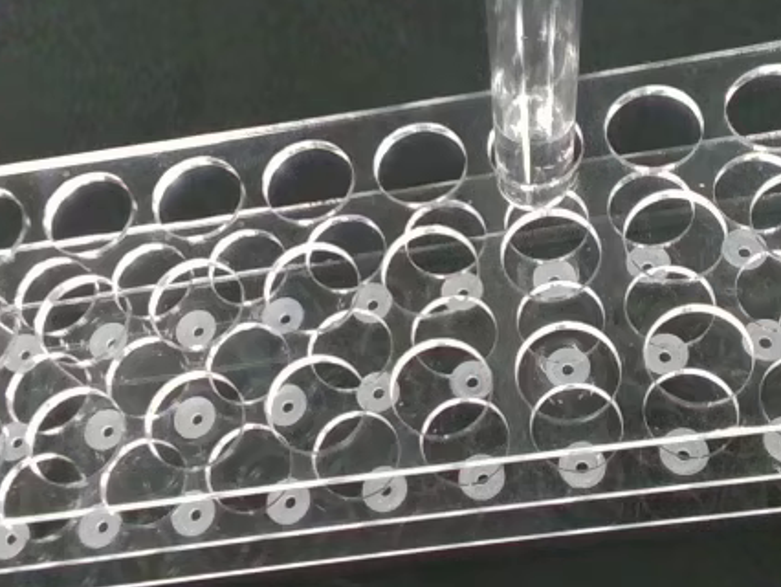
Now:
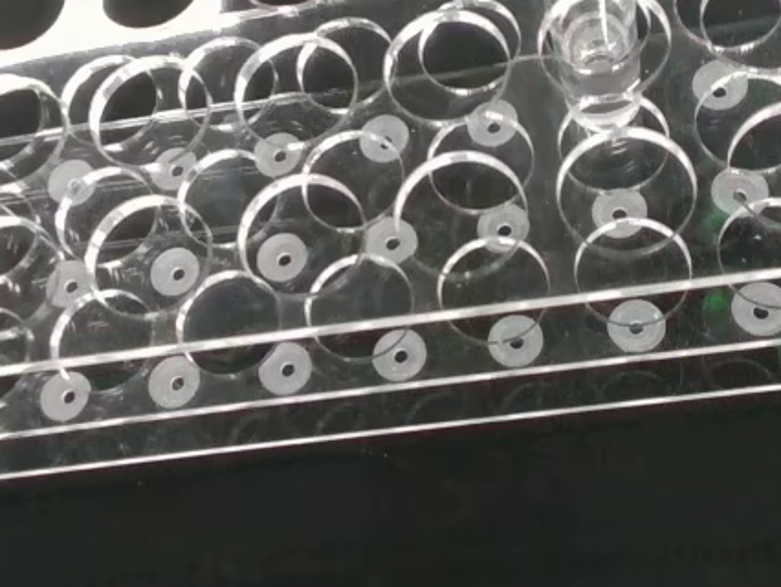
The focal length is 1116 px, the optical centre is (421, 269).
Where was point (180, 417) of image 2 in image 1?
[199, 547]
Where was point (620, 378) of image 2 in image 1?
[570, 511]
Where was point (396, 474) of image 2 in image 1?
out of view
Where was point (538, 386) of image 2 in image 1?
[500, 518]
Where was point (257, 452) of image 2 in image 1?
[263, 575]
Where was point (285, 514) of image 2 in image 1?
out of view
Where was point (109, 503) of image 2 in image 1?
out of view
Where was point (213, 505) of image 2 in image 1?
out of view
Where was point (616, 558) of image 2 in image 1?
out of view
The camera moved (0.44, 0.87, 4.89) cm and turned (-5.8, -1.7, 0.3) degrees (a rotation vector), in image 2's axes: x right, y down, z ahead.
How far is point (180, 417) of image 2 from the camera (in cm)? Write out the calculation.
In image 1: (199, 547)
Lens distortion: small
Without the rotation = (199, 547) rotated by (5.8, 1.7, -0.3) degrees = (238, 429)
Parallax in x = 238 - 180 = 58 px
Pixels from centre = 238 - 421 = -183 px
Depth = (focal length * move right - pixels from centre * move ahead) / parallax = (1116 * 0.44 - (-183) * 4.89) / 58 = (491.04 - (-894.87)) / 58 = 1385.91 / 58 = 23.9 cm
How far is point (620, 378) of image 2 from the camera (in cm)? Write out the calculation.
In image 1: (570, 511)
Lens distortion: small
Without the rotation = (570, 511) rotated by (5.8, 1.7, -0.3) degrees = (602, 395)
Parallax in x = 602 - 620 = -18 px
Pixels from centre = 602 - 421 = 181 px
Depth = (focal length * move right - pixels from centre * move ahead) / parallax = (1116 * 0.44 - 181 * 4.89) / (-18) = (491.04 - 885.09) / (-18) = -394.05 / (-18) = 21.9 cm
